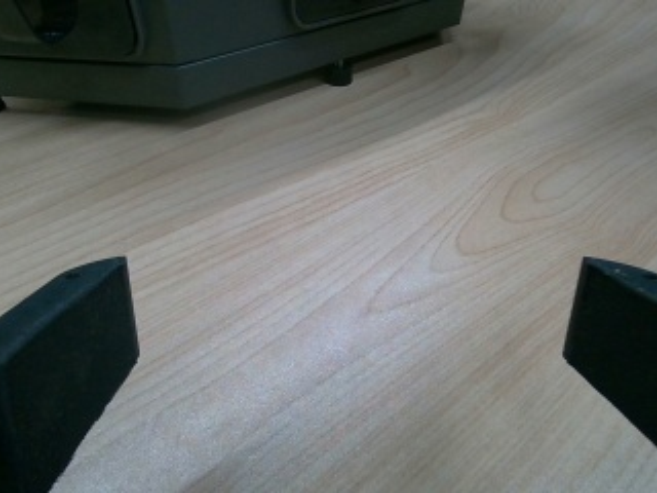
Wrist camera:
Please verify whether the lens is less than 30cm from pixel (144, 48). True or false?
true
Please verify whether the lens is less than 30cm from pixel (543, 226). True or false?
true
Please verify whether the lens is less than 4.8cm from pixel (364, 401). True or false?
false
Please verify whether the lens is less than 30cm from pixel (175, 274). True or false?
true
